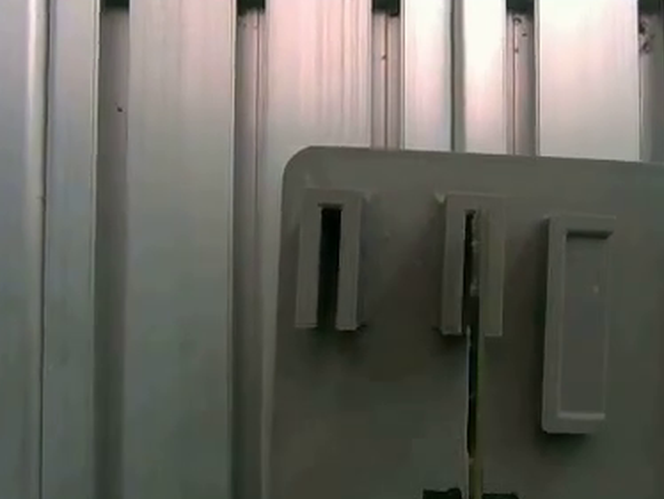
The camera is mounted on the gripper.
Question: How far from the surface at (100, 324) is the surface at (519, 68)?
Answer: ~14.4 cm

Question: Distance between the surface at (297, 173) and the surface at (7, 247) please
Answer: ~8.7 cm

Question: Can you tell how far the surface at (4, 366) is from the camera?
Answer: ~21.3 cm

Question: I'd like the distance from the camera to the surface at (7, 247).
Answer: ~21.5 cm

